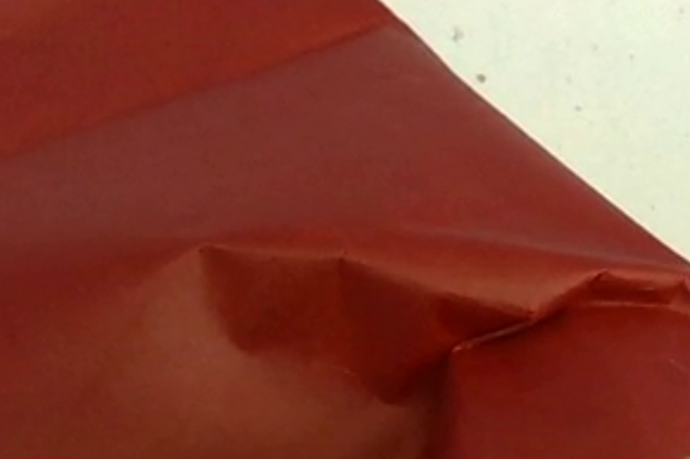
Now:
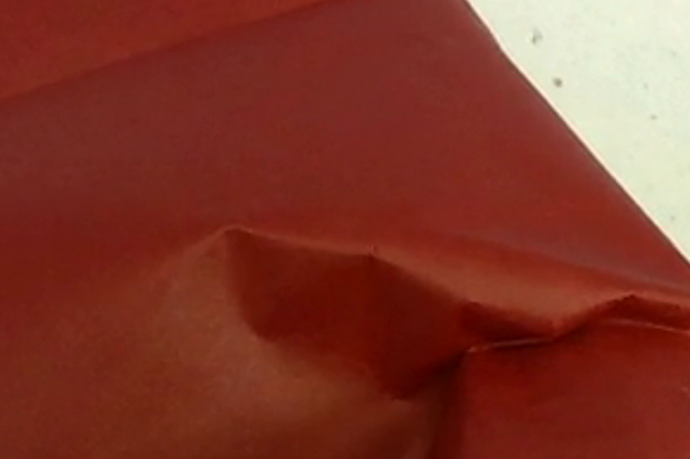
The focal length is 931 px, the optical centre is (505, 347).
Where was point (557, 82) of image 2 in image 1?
[481, 78]
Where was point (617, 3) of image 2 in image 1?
[536, 1]
